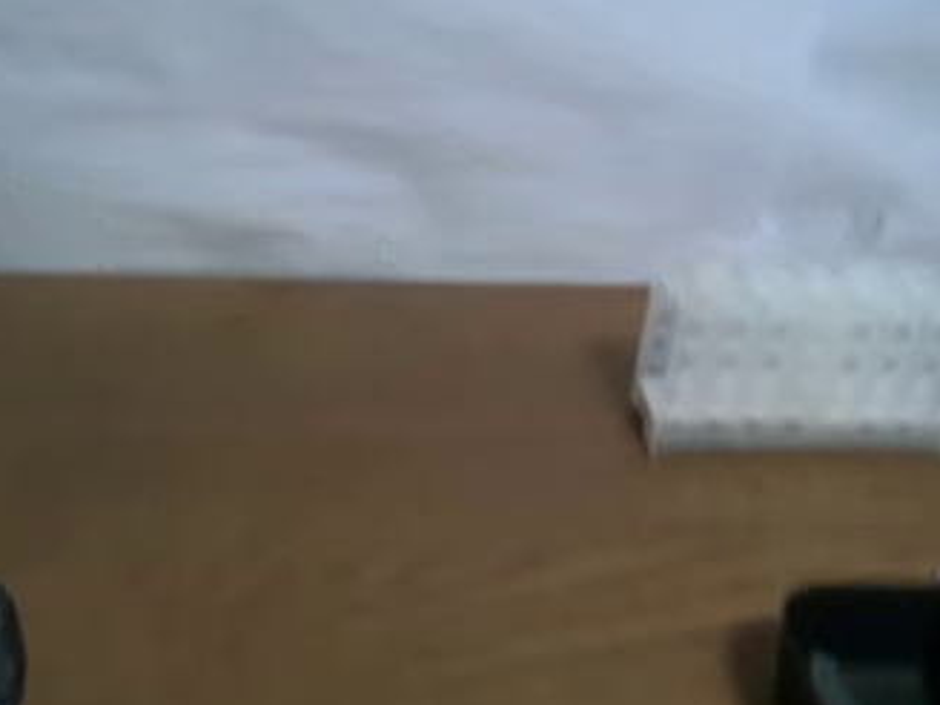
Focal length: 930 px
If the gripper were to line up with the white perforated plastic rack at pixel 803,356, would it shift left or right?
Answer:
Right, that's it.
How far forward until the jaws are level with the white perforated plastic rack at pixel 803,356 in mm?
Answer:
Approximately 351 mm.
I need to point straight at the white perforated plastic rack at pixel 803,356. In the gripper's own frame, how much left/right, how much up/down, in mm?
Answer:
It's 163 mm right and 165 mm down in the gripper's frame.
